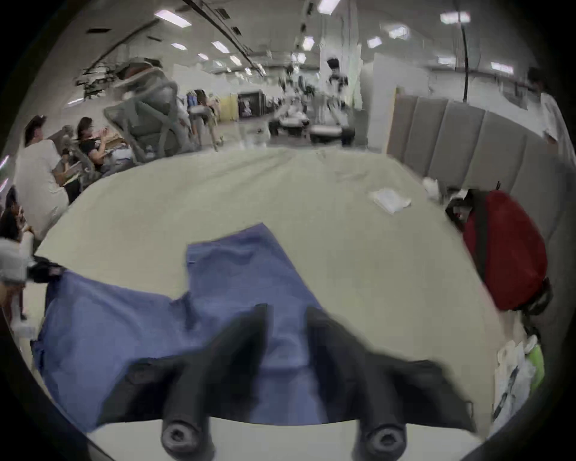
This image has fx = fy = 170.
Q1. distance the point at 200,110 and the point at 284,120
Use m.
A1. 2.39 metres

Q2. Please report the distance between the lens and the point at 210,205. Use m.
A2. 0.35 metres

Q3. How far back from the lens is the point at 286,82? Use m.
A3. 2.38 metres

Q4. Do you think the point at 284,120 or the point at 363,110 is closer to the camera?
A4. the point at 363,110

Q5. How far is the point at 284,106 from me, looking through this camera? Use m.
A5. 2.79 metres

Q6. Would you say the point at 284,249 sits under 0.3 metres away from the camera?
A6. yes

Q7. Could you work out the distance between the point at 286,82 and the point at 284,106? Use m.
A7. 0.50 metres

